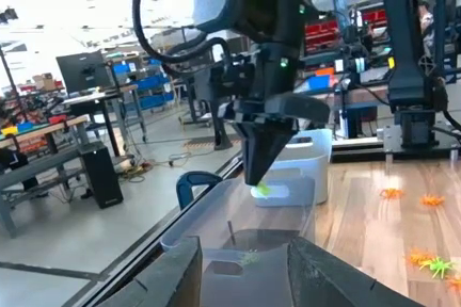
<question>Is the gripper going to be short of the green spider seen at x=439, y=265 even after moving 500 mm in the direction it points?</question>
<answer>no</answer>
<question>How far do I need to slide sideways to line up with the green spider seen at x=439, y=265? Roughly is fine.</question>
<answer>227 mm to the right</answer>
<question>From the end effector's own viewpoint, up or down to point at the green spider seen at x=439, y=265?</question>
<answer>down</answer>
